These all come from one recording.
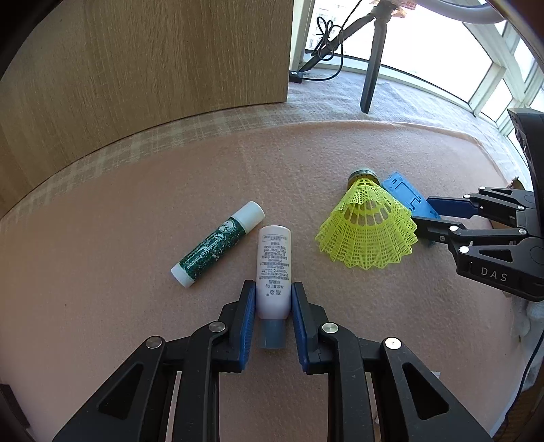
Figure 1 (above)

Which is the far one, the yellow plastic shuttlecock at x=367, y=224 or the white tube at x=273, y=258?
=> the yellow plastic shuttlecock
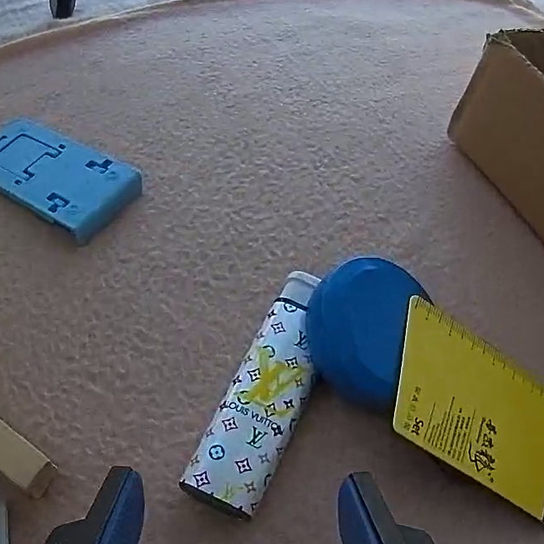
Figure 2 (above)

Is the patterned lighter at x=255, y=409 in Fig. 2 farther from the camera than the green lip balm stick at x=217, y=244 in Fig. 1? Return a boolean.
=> true
